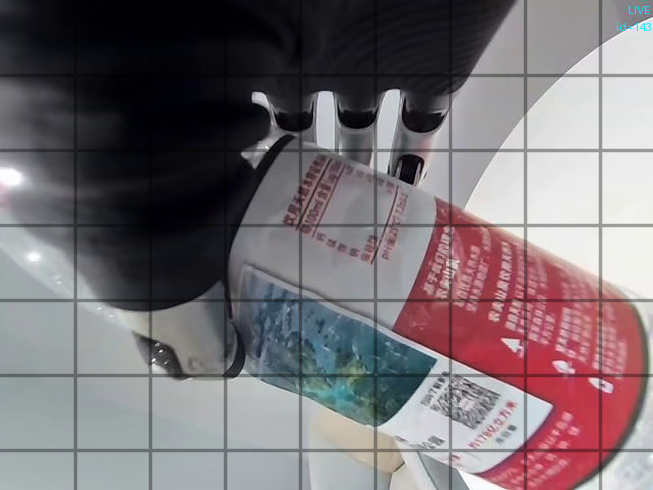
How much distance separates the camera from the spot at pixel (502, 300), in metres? 0.08
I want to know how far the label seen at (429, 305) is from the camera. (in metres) 0.08
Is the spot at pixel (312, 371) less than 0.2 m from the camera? Yes.
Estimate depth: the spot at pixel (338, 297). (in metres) 0.08
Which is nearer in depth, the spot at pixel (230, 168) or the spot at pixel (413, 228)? spot at pixel (230, 168)
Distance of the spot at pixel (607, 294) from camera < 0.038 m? No.
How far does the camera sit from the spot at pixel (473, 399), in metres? 0.08
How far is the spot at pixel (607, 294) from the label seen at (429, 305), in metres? 0.06
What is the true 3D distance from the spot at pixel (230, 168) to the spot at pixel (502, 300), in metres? 0.07
